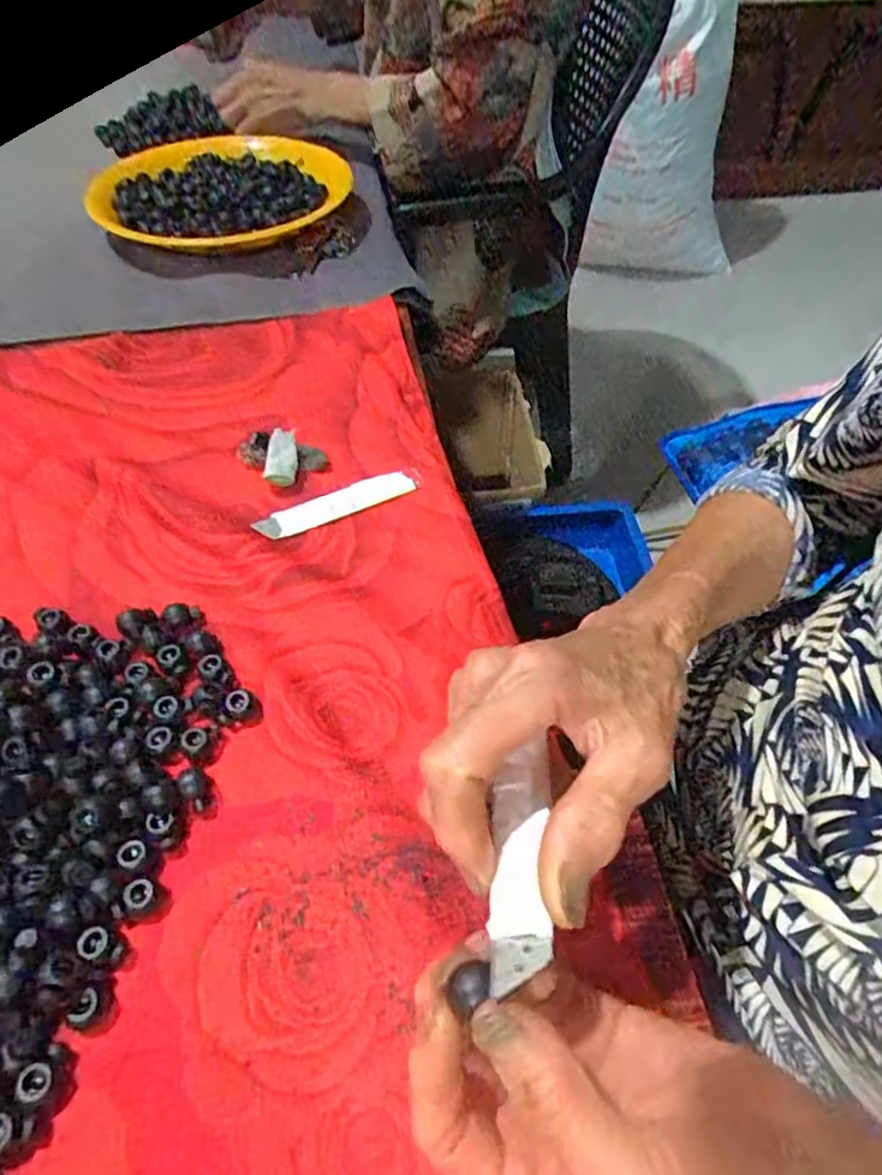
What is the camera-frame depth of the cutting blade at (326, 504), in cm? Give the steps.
Edge pixels: (259, 534), (412, 477)
True size across the view ≈ 10.3 cm
Size in pixels = sqrt((412 - 259)^2 + (534 - 477)^2) = 163 px
Focal length ≈ 670 px
Depth = focal length * true size / size in pixels = 670 * 10.3 / 163 = 42.3 cm
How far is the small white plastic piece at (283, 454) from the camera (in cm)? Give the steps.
Edge pixels: (288, 430), (278, 487)
True size across the view ≈ 3.7 cm
Size in pixels = sqrt((288 - 278)^2 + (487 - 430)^2) = 58 px
Depth = focal length * true size / size in pixels = 670 * 3.7 / 58 = 42.7 cm
